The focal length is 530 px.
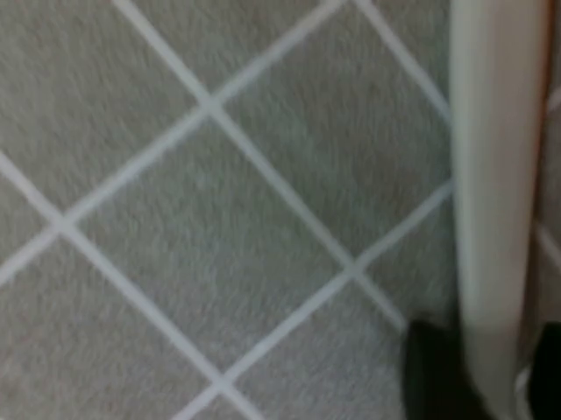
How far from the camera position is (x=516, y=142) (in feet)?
0.365

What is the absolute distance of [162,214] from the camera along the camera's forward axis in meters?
0.113

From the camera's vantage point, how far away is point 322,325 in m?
0.122

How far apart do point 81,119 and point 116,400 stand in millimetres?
61

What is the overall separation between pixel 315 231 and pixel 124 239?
0.041 m

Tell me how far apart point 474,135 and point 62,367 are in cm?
9.9

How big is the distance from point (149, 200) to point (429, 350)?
6.3 cm

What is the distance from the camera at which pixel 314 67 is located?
113 mm

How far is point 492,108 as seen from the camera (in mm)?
110

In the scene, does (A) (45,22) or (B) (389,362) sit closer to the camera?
(A) (45,22)

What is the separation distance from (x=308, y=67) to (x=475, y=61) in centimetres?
3.4

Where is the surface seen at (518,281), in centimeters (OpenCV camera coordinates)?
(5.2, 1.3, 11.7)

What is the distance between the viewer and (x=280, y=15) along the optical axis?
0.370ft

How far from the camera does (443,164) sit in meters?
0.119

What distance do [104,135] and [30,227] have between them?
0.079ft

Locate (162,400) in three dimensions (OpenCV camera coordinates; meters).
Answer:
(-0.026, 0.040, 0.118)

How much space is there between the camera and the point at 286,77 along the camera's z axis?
0.113m

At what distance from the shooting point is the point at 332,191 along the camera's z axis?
11.8cm

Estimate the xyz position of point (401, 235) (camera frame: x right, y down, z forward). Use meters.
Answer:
(0.028, 0.003, 0.121)
